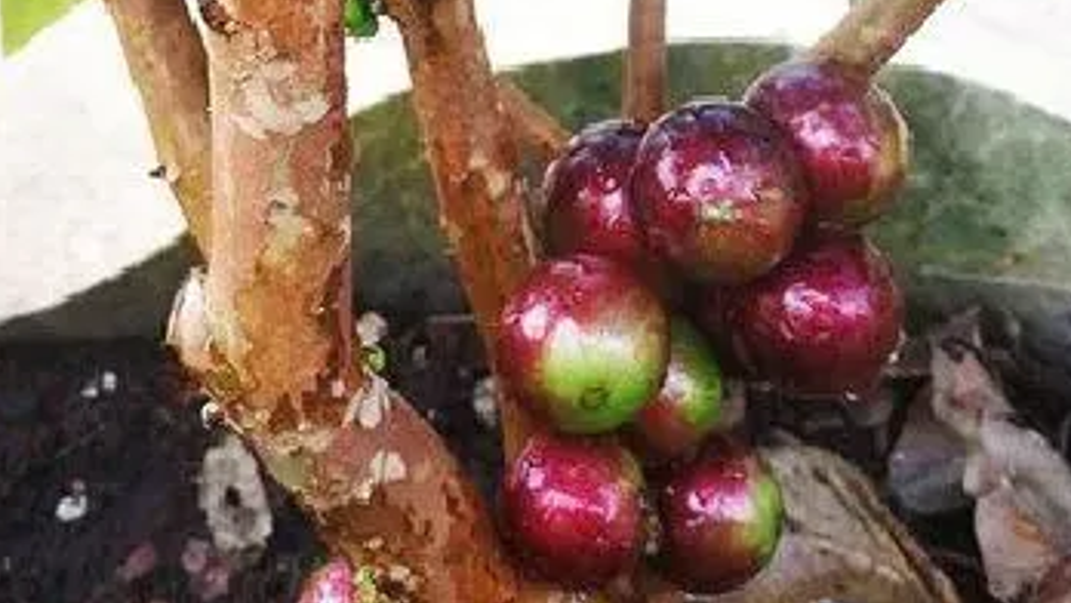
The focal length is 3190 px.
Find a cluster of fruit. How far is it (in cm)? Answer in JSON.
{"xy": [743, 296], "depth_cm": 40.3}
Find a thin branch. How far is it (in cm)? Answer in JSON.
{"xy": [161, 69], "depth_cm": 39.3}
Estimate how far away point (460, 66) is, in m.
0.40
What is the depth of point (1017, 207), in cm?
53.5
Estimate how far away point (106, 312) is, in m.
0.58
